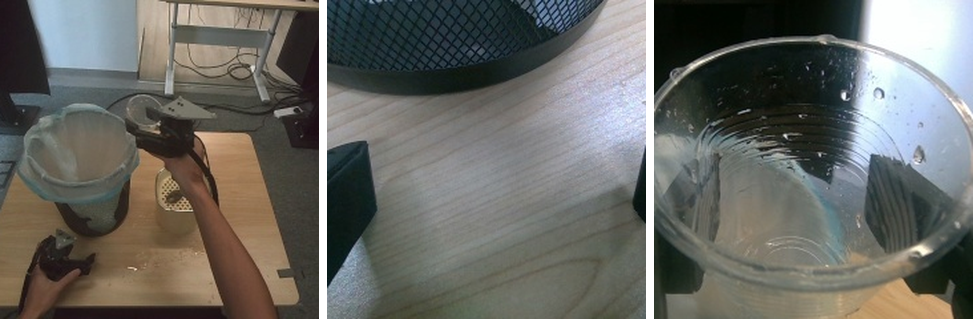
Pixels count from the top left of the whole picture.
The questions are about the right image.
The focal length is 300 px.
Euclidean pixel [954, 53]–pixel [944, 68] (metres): 0.07
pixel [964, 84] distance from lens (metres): 1.52
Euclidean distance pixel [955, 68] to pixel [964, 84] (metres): 0.09
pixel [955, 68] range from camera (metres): 1.50
